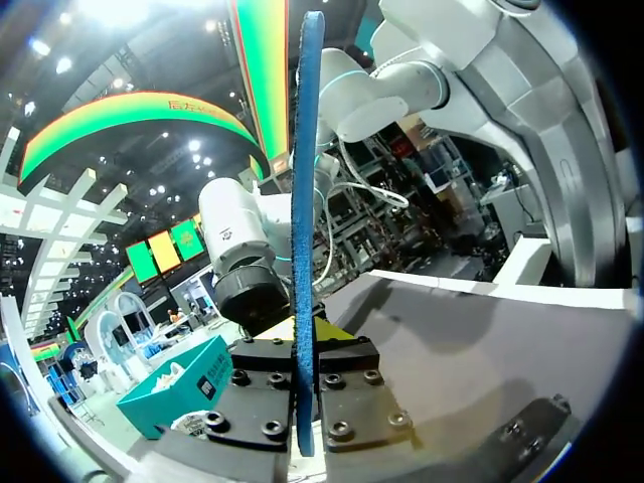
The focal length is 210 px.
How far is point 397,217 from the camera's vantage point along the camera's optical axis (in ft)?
8.847

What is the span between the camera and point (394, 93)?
0.293 m

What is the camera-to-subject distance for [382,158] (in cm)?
240.7

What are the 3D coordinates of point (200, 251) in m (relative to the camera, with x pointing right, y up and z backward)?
(-3.685, -0.328, -6.200)

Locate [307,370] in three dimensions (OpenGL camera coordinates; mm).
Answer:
(-3, -54, -76)

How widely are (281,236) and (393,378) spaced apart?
0.312 metres

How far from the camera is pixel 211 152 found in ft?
16.463

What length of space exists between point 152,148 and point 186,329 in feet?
14.915

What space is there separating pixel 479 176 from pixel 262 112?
15.681 feet

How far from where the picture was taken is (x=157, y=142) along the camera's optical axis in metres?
3.503

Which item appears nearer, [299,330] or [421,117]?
[299,330]

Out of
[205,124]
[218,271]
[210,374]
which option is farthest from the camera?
[205,124]

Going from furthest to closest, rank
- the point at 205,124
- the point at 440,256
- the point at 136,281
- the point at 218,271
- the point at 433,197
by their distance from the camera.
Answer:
the point at 136,281 → the point at 205,124 → the point at 433,197 → the point at 440,256 → the point at 218,271

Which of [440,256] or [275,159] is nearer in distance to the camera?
[440,256]

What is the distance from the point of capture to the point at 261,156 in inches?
230.16

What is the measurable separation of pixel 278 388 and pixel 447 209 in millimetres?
3350

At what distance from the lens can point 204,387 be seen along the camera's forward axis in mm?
375

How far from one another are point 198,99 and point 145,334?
18.723 feet

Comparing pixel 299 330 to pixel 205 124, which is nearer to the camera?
pixel 299 330

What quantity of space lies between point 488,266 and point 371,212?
141.3 cm

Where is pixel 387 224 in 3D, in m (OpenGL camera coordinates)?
(0.911, 0.200, -2.550)

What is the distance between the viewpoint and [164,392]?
0.273 m

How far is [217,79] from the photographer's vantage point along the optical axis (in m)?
3.255
